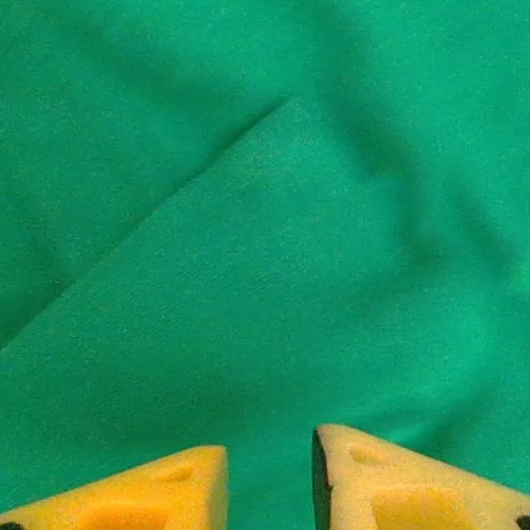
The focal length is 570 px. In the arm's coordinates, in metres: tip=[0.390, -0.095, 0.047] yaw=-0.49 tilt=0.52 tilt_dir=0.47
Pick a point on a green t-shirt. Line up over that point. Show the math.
Green t-shirt: at (385, 189)
Where the gripper would land: (228, 405)
Error right in the image ≈ 0.038 m
Error up in the image ≈ 0.046 m
Image right, in the arm's axes = (cos(yaw), sin(yaw)) = (cos(-0.49), sin(-0.49)) = (0.882, -0.471)
Image up, in the arm's axes = (-sin(yaw), cos(yaw)) = (0.471, 0.882)
Move = error right · image right + error up · image up = 0.038 · (0.882, -0.471) + 0.046 · (0.471, 0.882) = (0.055, 0.023) m
Target = tip + move = (0.390, -0.095) + (0.055, 0.023) = (0.445, -0.072) m
Length of the move = √(0.055² + 0.023²) = 0.060 m
Lined up before moving (within 0.02 m)? 0.060 ≥ 0.02, so no
